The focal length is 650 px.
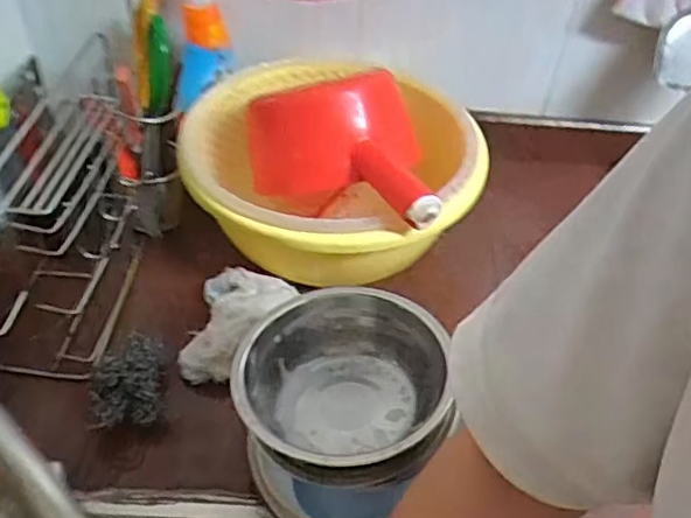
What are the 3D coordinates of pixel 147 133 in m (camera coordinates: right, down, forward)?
(-0.199, -0.126, 0.652)

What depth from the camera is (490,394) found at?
1.073 ft

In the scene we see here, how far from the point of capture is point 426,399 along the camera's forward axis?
1.643 feet

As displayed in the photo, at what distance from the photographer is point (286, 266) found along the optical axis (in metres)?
0.673

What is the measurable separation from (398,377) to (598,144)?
1.767ft

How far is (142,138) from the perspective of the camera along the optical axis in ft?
2.165

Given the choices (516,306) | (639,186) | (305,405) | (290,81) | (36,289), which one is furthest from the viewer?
(290,81)

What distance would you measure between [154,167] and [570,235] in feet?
1.666

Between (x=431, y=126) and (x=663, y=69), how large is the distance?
0.263 m

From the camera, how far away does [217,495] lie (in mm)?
539

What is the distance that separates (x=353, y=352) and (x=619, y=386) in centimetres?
27.7

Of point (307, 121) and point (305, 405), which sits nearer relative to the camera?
point (305, 405)

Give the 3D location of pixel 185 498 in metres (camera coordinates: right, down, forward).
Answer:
(-0.132, 0.198, 0.536)

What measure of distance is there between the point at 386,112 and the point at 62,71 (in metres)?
0.342

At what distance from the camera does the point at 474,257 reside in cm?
76.1

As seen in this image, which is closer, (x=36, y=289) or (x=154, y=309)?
(x=36, y=289)

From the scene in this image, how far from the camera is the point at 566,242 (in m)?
0.299

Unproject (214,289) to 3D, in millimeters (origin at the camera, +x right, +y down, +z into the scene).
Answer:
(-135, 32, 669)

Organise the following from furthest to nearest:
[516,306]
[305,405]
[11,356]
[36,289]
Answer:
[36,289]
[11,356]
[305,405]
[516,306]

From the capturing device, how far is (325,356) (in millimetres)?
518

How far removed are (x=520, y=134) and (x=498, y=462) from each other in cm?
61.6

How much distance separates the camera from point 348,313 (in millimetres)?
519

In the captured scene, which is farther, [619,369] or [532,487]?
[532,487]
